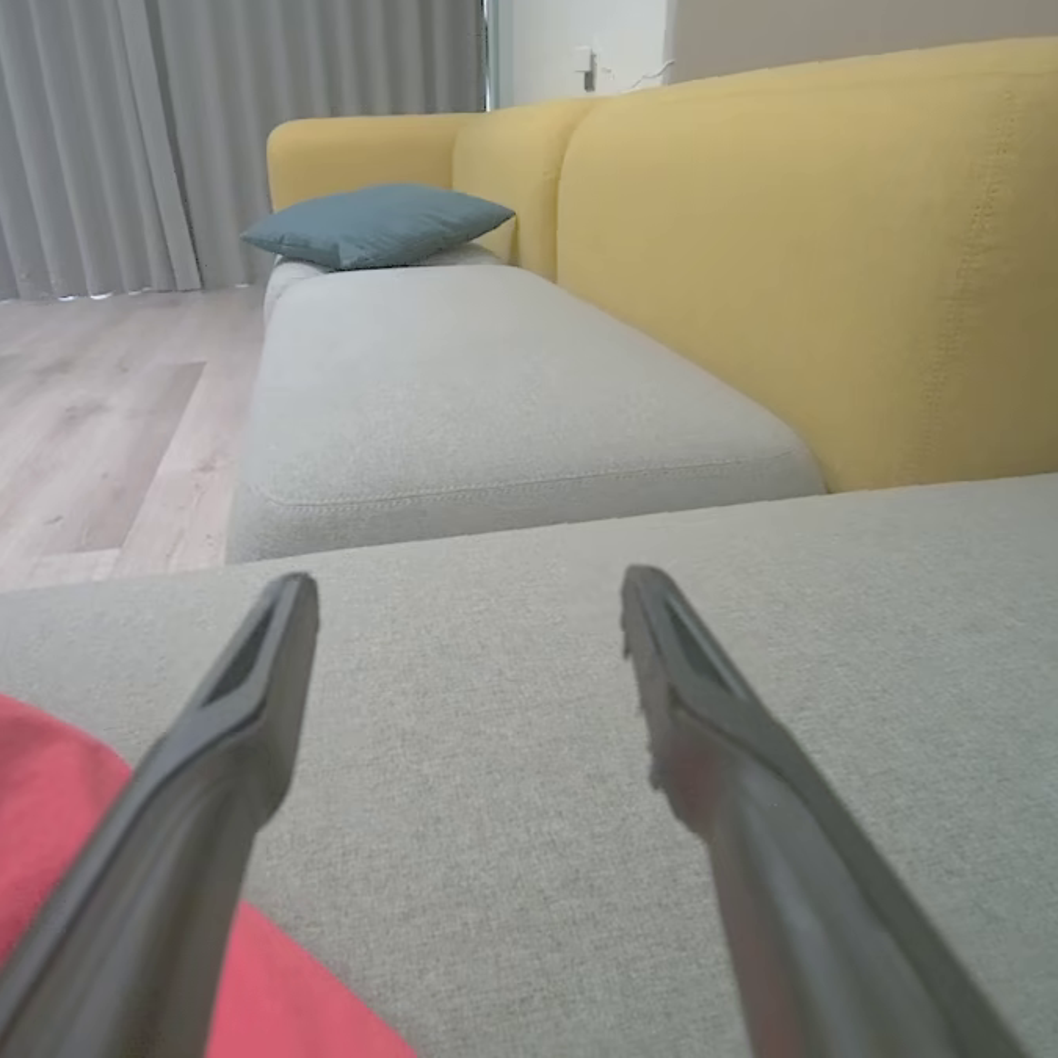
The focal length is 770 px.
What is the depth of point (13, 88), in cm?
306.3
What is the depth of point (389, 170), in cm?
265.9
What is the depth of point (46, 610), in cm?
43.7
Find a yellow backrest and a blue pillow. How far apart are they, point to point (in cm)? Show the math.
Yellow backrest: pixel (916, 232), depth ≈ 63.3 cm
Blue pillow: pixel (386, 224), depth ≈ 165.0 cm
Difference across the image ≈ 68.7 cm
Depth difference = 165.0 − 63.3 = 101.7 cm
Straight-line distance = √(difference across the image² + depth difference²) = √(68.7² + 101.7²) = 122.7 cm
